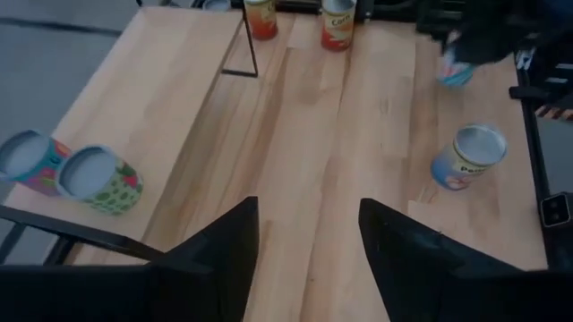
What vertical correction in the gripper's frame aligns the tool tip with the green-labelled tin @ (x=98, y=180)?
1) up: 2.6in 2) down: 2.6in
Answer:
2
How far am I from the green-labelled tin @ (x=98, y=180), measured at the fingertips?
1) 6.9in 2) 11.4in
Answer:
2
